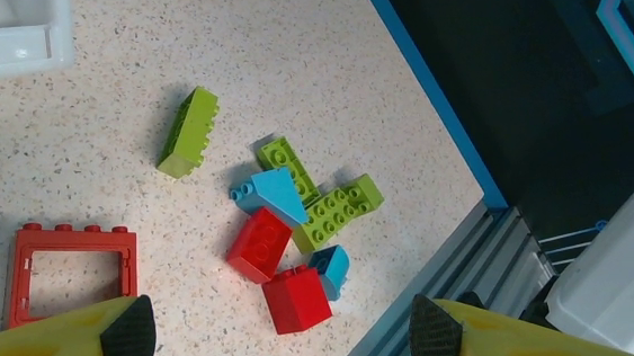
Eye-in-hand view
whats the distance to the green lego at (180, 158) from the gripper fingers
[inches] Leave out the unit. Answer: 8.9
